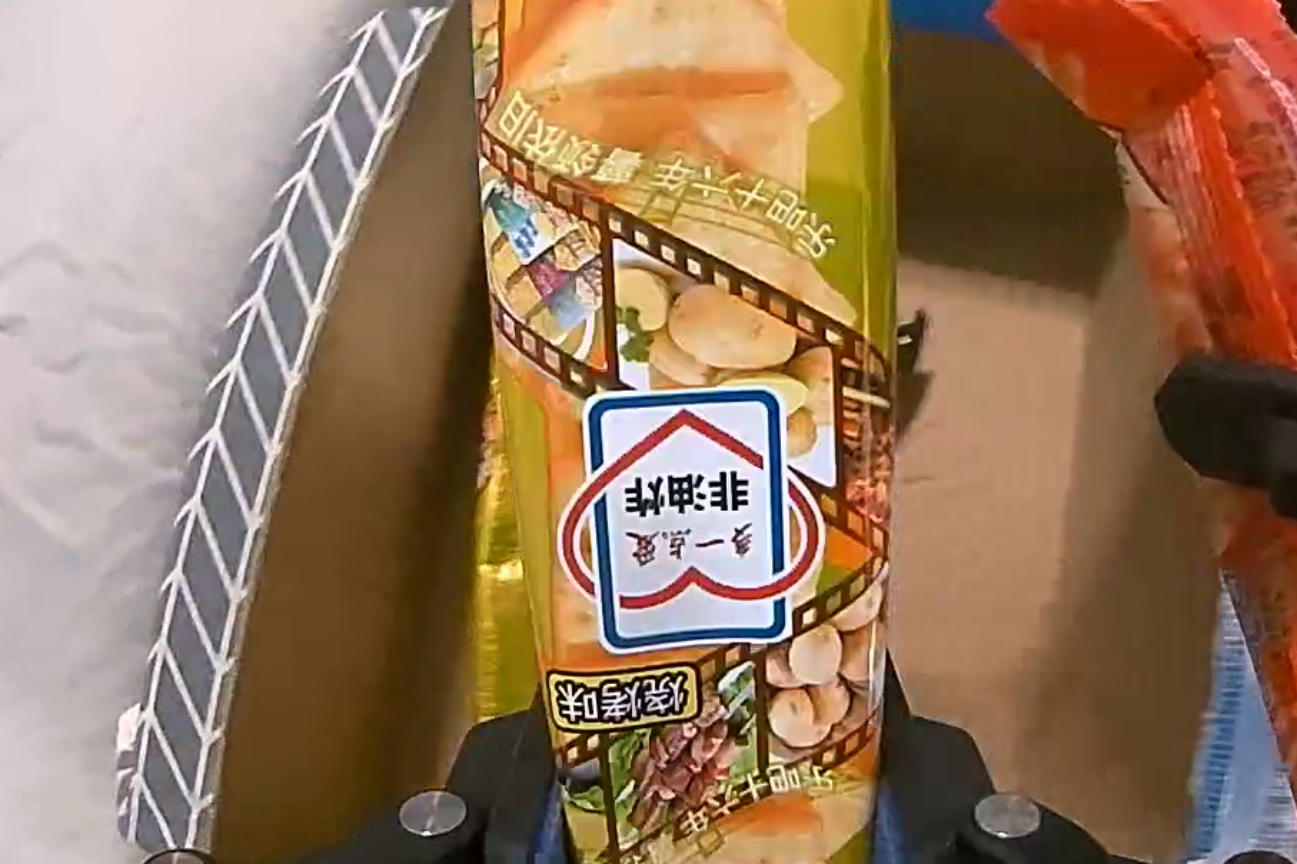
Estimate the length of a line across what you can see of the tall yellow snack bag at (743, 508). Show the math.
True span ≈ 3.4 cm
Edge pixels: (517, 518), (889, 502)
Apparent span = √((889 - 517)² + (518 - 502)²) = 372 px
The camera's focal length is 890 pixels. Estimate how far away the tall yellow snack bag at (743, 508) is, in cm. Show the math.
Distance from the camera = focal length × true span / apparent span = 890 × 3.4 / 372 = 8.1 cm
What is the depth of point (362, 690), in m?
0.248
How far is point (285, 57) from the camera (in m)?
0.676
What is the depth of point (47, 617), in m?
0.555
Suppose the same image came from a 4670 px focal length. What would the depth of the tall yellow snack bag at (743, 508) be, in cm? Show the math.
Distance from the camera = focal length × true span / apparent span = 4670 × 3.4 / 372 = 42.7 cm
